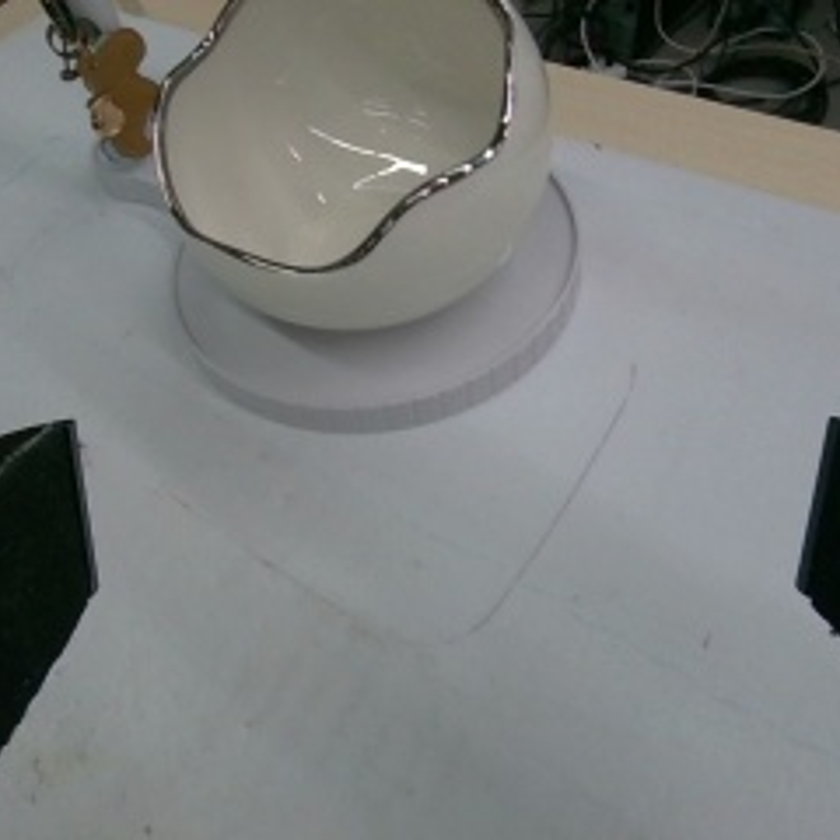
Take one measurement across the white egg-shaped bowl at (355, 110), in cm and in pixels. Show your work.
True size: about 12.9 cm
Opposite edges: (159, 164), (547, 164)
Size in the image = 547 - 159 = 388 px
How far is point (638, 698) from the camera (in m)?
0.21
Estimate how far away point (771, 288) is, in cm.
28.5
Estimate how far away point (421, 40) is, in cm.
25.8
